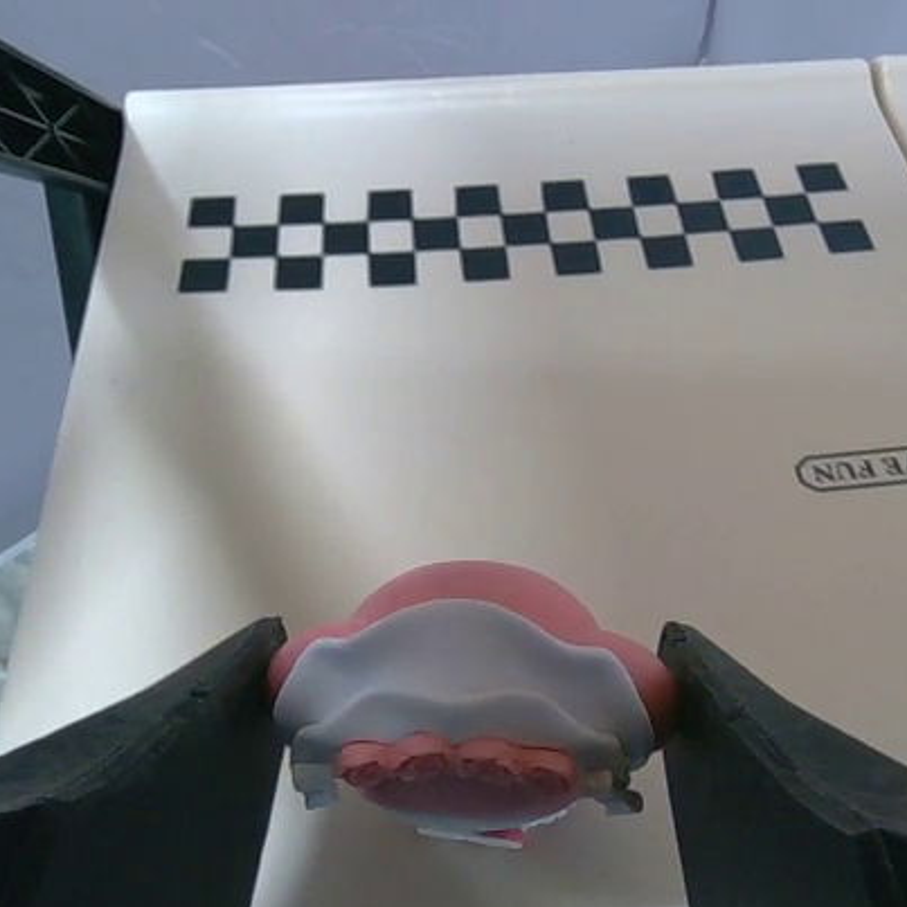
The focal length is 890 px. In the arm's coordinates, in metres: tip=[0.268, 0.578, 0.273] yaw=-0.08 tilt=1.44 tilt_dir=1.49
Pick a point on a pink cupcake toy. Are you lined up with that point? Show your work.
Pink cupcake toy: pixel (469, 705)
Going straight down, the gripper lands at: (471, 644)
Gap right in the picture ≈ 0.002 m
Gap up in the picture ≈ -0.025 m
Picture right, in the arm's axes = (cos(yaw), sin(yaw)) = (cos(-0.08), sin(-0.08)) = (0.997, -0.080)
Picture up, in the arm's axes = (-sin(yaw), cos(yaw)) = (0.080, 0.997)
Move = gap right × picture right + gap up × picture up = 0.002 × (0.997, -0.080) + (-0.025) × (0.080, 0.997) = (0.000, -0.025) m
Target = tip + move = (0.268, 0.578) + (0.000, -0.025) = (0.268, 0.553) m
Distance to move = √(0.000² + (-0.025)²) = 0.025 m
Lined up (within 0.02 m)? 0.025 ≥ 0.02, so no
